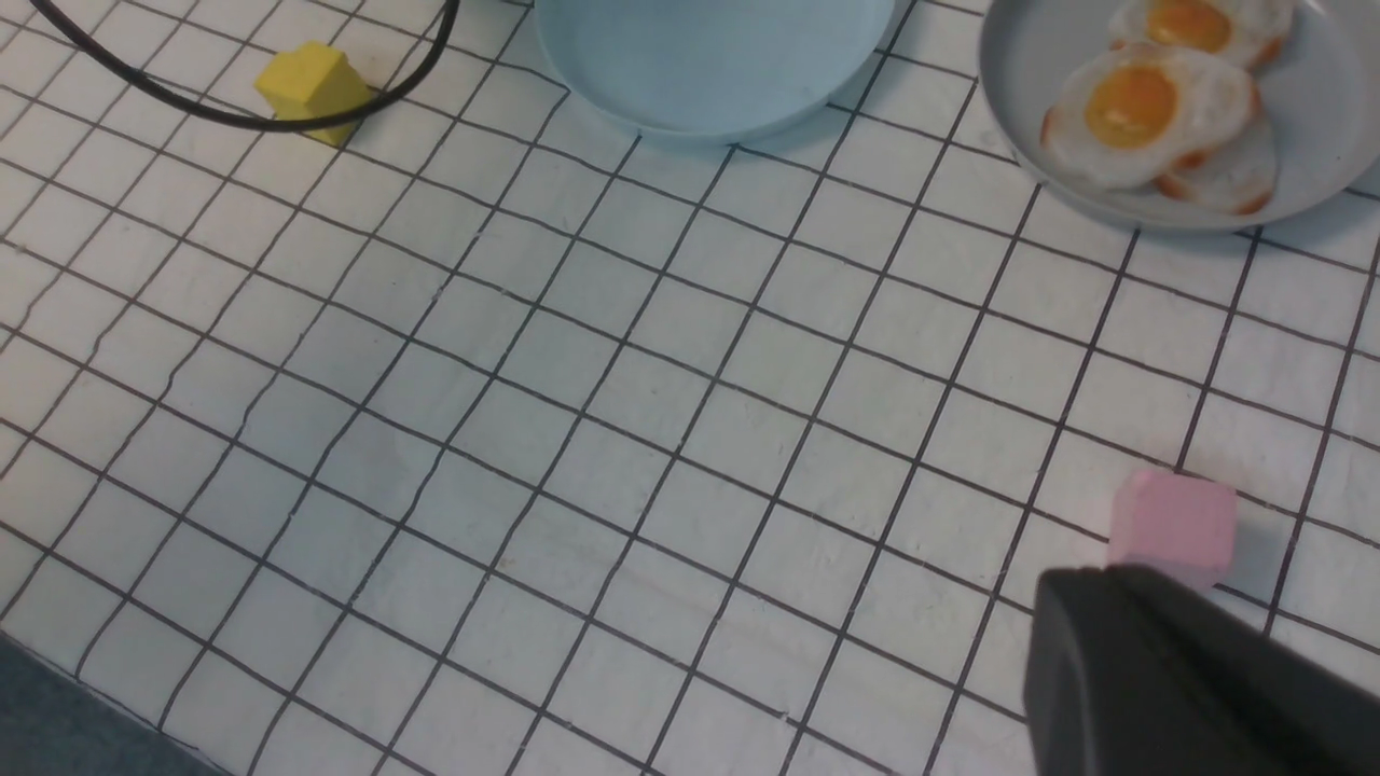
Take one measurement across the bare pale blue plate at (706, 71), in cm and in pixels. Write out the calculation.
Real span ≈ 15.4 cm
Opposite edges: (556, 72), (855, 72)
Apparent span = 855 - 556 = 299 px
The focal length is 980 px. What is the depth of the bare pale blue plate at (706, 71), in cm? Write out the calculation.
Depth = focal length × real span / apparent span = 980 × 15.4 / 299 = 50.5 cm
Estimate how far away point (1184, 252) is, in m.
0.44
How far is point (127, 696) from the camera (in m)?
0.42
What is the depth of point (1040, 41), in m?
0.50
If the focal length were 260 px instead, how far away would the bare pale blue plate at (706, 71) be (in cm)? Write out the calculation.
Depth = focal length × real span / apparent span = 260 × 15.4 / 299 = 13.4 cm
